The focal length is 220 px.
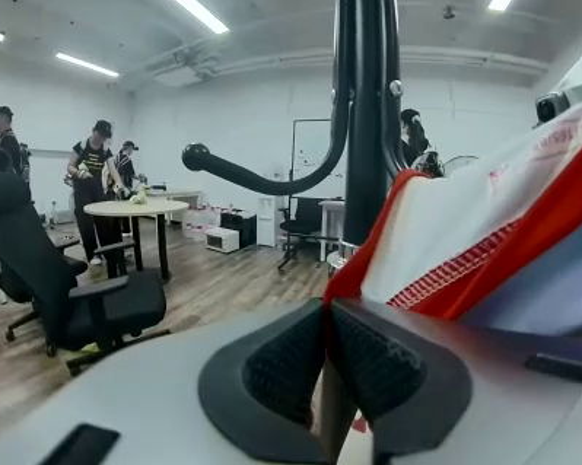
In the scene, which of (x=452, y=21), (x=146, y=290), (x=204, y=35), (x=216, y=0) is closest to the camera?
(x=146, y=290)

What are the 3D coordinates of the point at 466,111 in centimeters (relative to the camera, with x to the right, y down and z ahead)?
(248.3, -166.9, 222.7)

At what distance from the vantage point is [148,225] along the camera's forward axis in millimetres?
4216

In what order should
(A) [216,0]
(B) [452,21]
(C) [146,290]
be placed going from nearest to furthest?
1. (C) [146,290]
2. (B) [452,21]
3. (A) [216,0]

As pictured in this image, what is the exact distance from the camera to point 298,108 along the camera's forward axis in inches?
121.48

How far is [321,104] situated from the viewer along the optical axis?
2952 millimetres

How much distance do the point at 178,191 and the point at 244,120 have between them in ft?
5.561

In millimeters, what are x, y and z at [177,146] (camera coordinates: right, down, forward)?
(-2332, -1636, 4049)

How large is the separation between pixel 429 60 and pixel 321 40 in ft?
5.548

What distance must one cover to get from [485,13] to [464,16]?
0.300 meters

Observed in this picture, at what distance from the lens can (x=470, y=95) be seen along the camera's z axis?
7.038 ft

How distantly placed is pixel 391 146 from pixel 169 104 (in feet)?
17.690

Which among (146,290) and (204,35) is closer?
(146,290)

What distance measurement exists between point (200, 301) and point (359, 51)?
2.068 m

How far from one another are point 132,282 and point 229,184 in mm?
2822

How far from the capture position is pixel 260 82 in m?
3.230

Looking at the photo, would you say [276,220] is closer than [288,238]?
No

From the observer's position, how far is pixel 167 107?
404.2 cm

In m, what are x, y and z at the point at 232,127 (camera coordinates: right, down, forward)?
(-1.056, -1.775, 3.525)

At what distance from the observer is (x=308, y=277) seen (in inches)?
94.08

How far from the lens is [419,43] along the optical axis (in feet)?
7.041

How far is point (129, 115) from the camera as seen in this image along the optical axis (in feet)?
14.573

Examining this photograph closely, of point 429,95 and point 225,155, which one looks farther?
point 225,155
